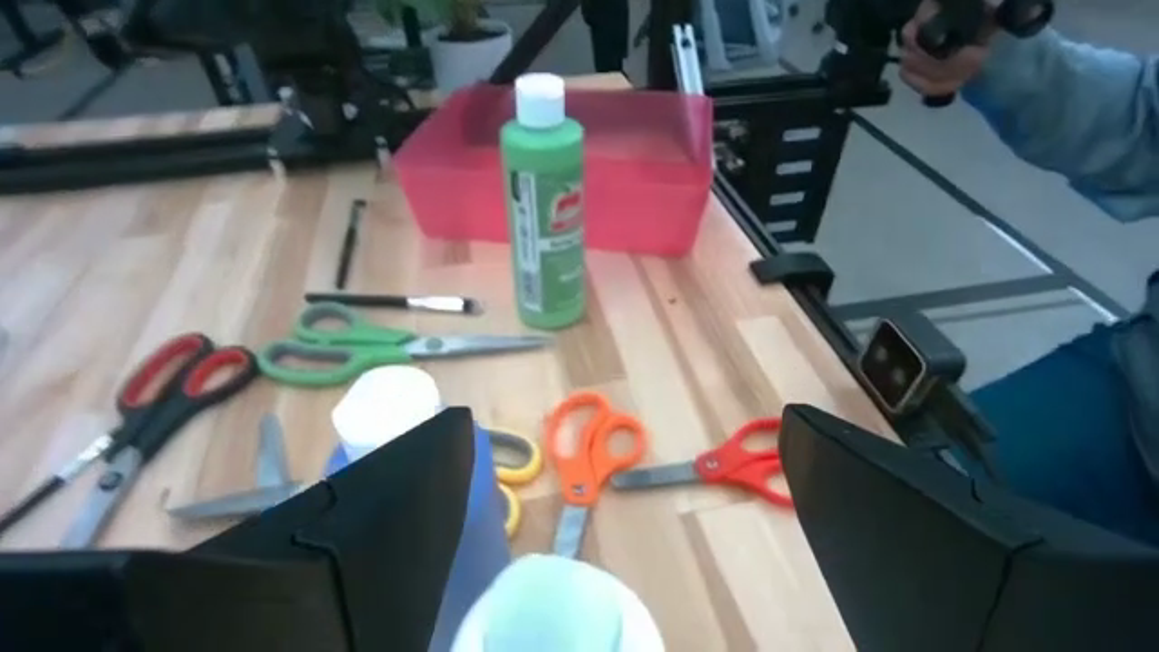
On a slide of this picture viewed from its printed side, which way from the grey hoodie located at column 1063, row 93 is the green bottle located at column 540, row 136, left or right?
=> left
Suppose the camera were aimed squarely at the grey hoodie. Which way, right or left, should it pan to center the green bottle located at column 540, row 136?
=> left
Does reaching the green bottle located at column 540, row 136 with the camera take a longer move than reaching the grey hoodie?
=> no
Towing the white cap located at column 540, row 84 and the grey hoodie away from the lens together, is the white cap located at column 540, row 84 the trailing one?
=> yes
